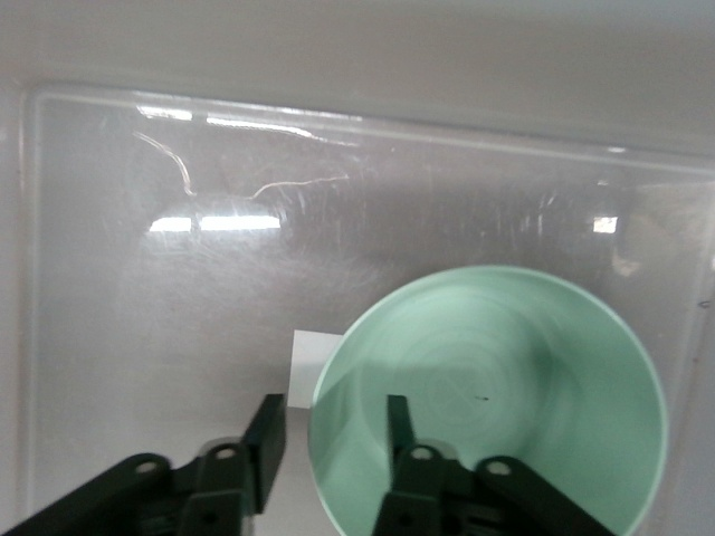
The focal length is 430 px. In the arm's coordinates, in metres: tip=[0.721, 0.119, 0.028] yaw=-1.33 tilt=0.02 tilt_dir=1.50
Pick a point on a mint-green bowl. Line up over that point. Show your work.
Mint-green bowl: pixel (512, 363)
Going straight down, the gripper lands at: (334, 431)
Offset right in the image ~ 0.076 m
Offset up in the image ~ 0.019 m
Image right, in the arm's axes = (cos(yaw), sin(yaw)) = (cos(-1.33), sin(-1.33)) = (0.238, -0.971)
Image up, in the arm's axes = (-sin(yaw), cos(yaw)) = (0.971, 0.238)
Move = offset right * image right + offset up * image up = 0.076 * (0.238, -0.971) + 0.019 * (0.971, 0.238) = (0.037, -0.069) m
New position = tip + move = (0.721, 0.119) + (0.037, -0.069) = (0.758, 0.050) m
Distance to move = sqrt(0.037**2 + (-0.069)**2) = 0.078 m
Lined up before moving (within 0.02 m)? 0.078 >= 0.02, so no
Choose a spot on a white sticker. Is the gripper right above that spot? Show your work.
White sticker: pixel (314, 346)
Going straight down, the gripper lands at: (334, 431)
Offset right in the image ~ -0.011 m
Offset up in the image ~ 0.027 m
Image right, in the arm's axes = (cos(yaw), sin(yaw)) = (cos(-1.33), sin(-1.33)) = (0.238, -0.971)
Image up, in the arm's axes = (-sin(yaw), cos(yaw)) = (0.971, 0.238)
Move = offset right * image right + offset up * image up = -0.011 * (0.238, -0.971) + 0.027 * (0.971, 0.238) = (0.024, 0.017) m
New position = tip + move = (0.721, 0.119) + (0.024, 0.017) = (0.745, 0.136) m
Distance to move = sqrt(0.024**2 + 0.017**2) = 0.029 m
Lined up (within 0.02 m)? 0.029 >= 0.02, so no
